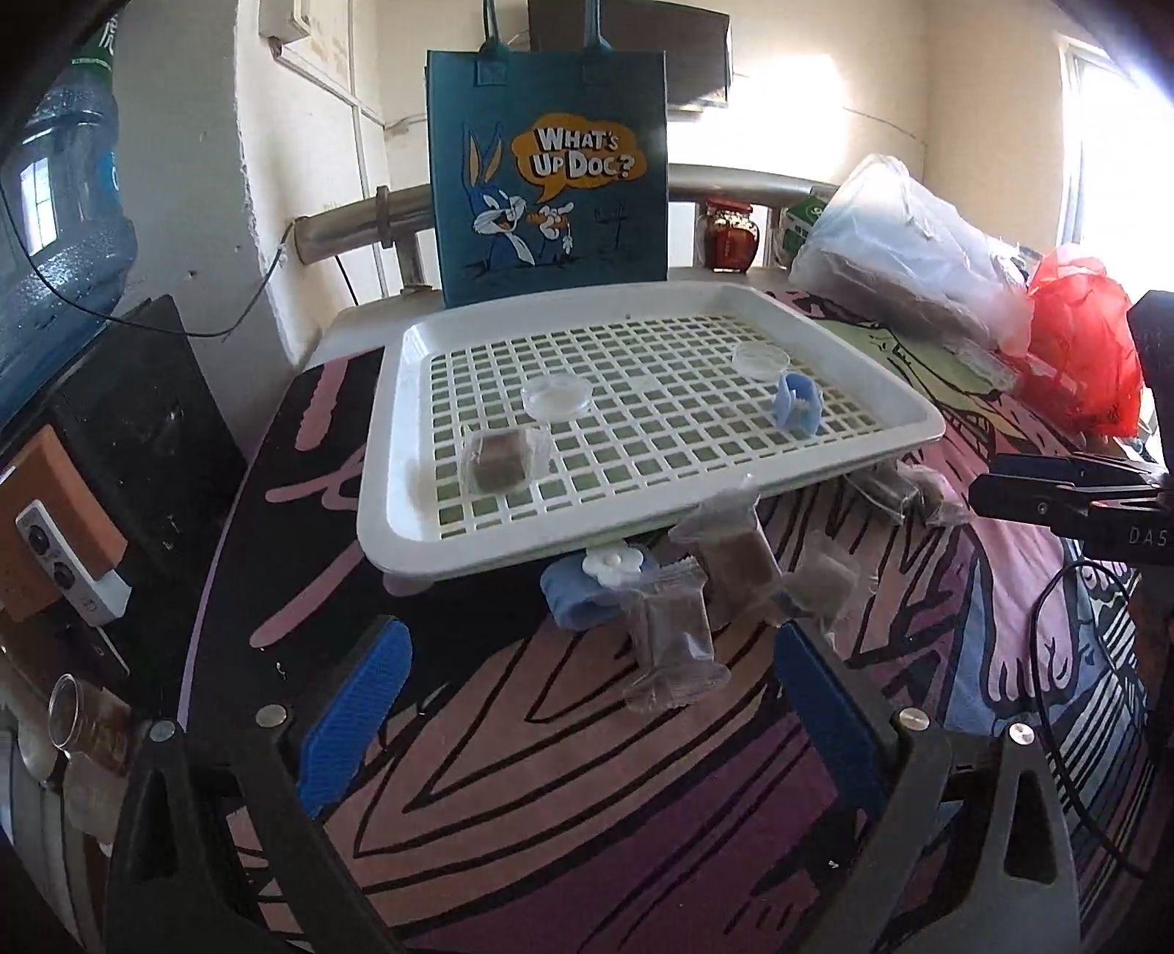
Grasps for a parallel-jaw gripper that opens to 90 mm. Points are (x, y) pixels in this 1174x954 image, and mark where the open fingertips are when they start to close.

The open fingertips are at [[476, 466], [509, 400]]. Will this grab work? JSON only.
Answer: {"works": false, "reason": "finger_hits_object"}

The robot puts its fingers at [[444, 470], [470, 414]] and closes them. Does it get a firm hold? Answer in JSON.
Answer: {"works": false, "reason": "misses"}

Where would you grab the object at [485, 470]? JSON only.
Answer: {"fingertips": [[451, 459], [569, 448]]}

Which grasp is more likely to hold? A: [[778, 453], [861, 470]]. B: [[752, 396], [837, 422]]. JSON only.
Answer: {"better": "B", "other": "misses"}

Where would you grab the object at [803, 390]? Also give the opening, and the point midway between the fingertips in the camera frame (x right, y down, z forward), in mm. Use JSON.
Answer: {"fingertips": [[756, 404], [831, 420]], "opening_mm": 47, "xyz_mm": [120, -47, 242]}

